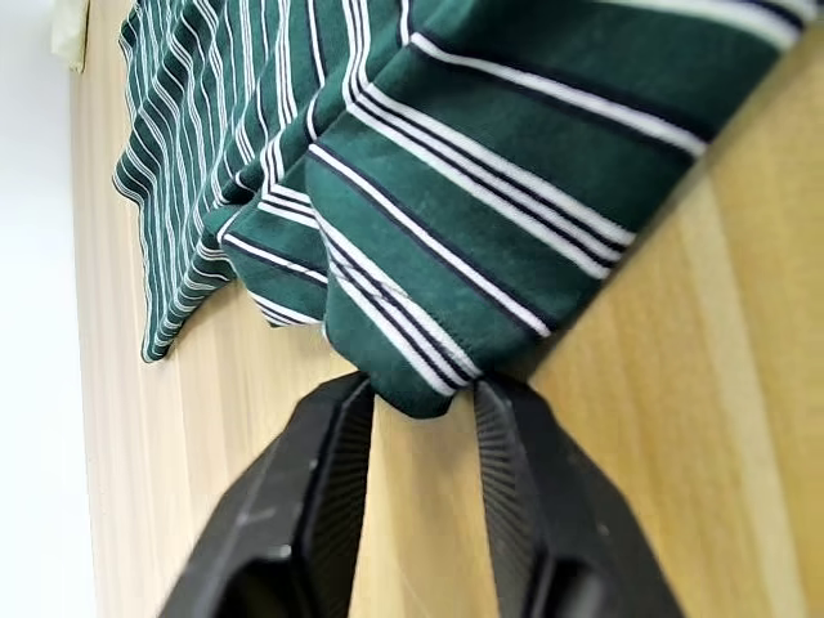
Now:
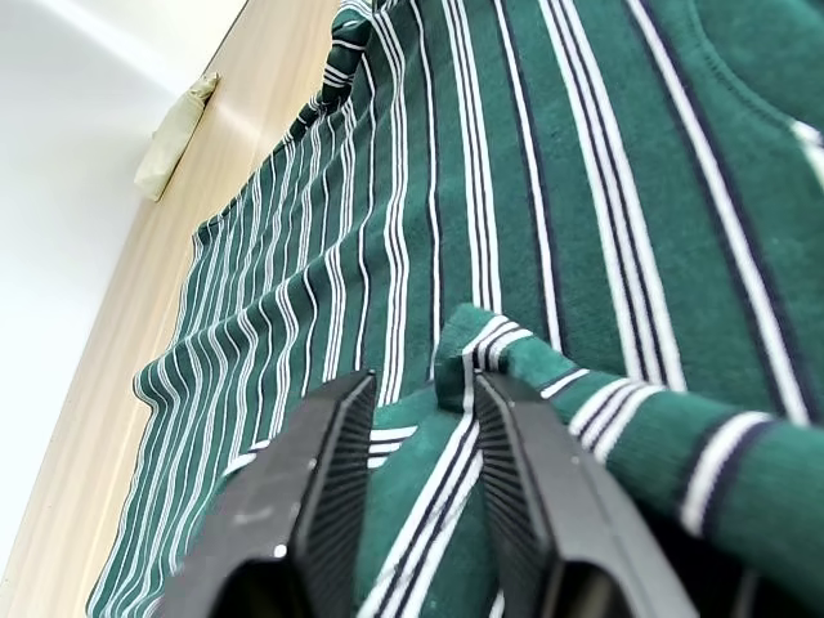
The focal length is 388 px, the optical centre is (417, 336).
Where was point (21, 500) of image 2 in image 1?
[67, 371]
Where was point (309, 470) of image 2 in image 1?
on the gripper
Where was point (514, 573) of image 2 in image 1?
on the gripper
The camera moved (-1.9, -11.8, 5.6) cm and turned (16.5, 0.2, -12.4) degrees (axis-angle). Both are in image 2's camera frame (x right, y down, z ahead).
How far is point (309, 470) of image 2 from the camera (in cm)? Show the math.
Match in image 1: it moves with the camera, so can't triangulate
Depth by eye ≈ 6.1 cm
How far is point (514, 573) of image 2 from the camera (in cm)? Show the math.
Match in image 1: it moves with the camera, so can't triangulate
Depth by eye ≈ 6.3 cm
